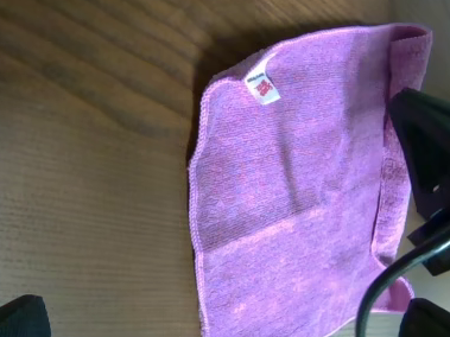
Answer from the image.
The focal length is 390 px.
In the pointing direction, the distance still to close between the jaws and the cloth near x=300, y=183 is 19.8 cm.
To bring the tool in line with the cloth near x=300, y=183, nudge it right.
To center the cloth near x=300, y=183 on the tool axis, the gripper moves 6.2 cm right and 6.2 cm down.
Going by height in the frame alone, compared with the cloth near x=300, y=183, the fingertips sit lower.
